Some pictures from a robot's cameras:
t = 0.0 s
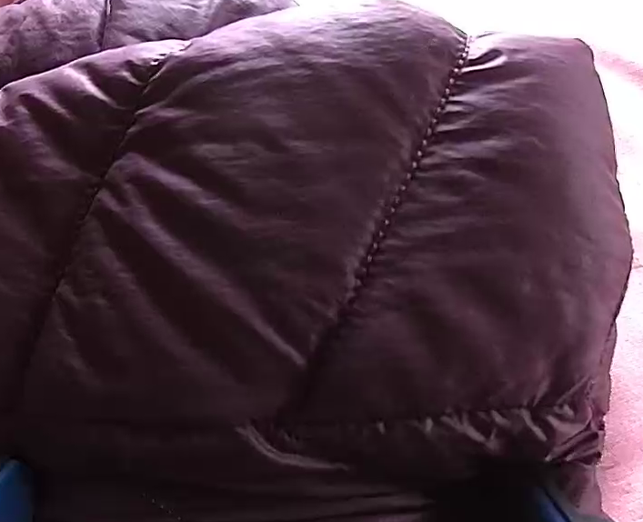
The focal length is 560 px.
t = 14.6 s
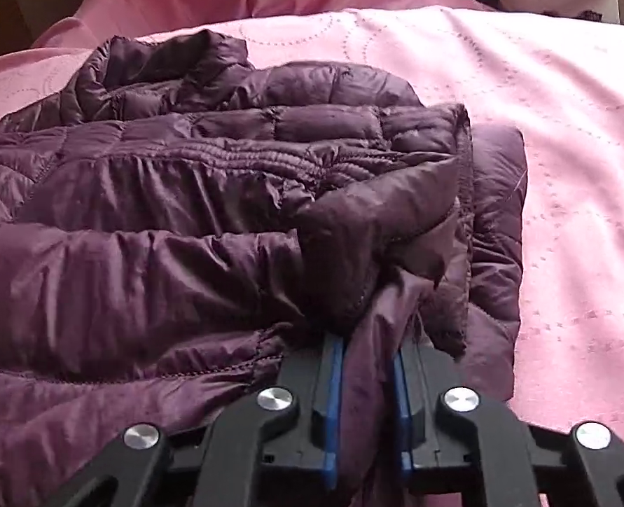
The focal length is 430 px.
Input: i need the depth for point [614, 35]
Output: It's about 0.317 m away.
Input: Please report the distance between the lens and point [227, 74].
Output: Its depth is about 0.286 m.
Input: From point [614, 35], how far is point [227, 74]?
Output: About 0.389 m, straight-line.
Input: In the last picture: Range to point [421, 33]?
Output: Roughly 0.344 m from the viewpoint.
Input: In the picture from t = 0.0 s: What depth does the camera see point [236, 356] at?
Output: Roughly 0.086 m from the viewpoint.
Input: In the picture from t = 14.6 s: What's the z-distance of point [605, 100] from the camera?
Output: Its depth is about 0.260 m.
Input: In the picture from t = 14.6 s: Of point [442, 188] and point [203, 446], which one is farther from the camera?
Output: The farther one is point [442, 188].
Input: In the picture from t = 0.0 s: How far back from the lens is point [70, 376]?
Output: Looks like 0.088 m.
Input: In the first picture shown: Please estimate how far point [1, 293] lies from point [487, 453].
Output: About 0.095 m apart.
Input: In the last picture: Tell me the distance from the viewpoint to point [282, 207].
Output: Maybe 0.173 m.
